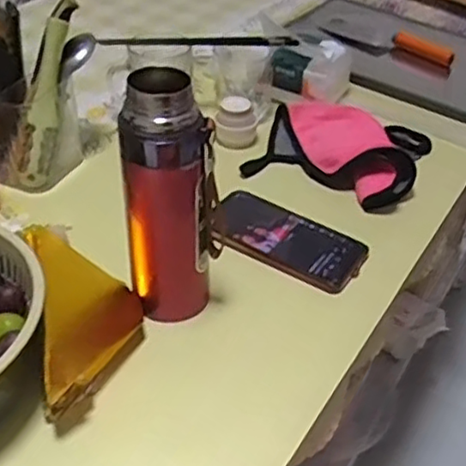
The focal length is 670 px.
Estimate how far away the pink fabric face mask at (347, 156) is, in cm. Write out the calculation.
Endpoints: (240, 174), (431, 143)
True size ≈ 22.9 cm
Size in pixels = sqrt((431 - 240)^2 + (174 - 143)^2) = 193 px
Distance from the camera = focal length * true size / size in pixels = 670 * 22.9 / 193 = 79.5 cm
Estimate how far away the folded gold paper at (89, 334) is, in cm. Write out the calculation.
Endpoints: (27, 227), (54, 420)
True size ≈ 16.1 cm
Size in pixels = sqrt((54 - 27)^2 + (420 - 227)^2) = 195 px
Distance from the camera = focal length * true size / size in pixels = 670 * 16.1 / 195 = 55.3 cm
